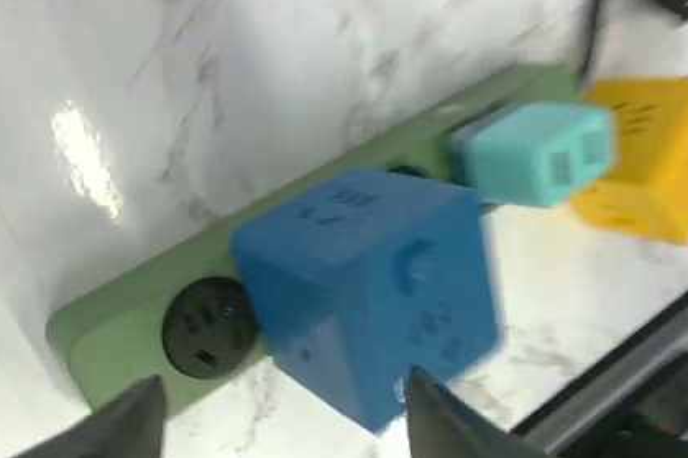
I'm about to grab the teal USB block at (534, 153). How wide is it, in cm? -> Approximately 5.8 centimeters
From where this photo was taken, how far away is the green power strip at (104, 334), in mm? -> Approximately 206 millimeters
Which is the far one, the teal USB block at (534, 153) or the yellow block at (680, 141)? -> The yellow block
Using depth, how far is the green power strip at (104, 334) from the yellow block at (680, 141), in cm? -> Approximately 26.5 centimeters
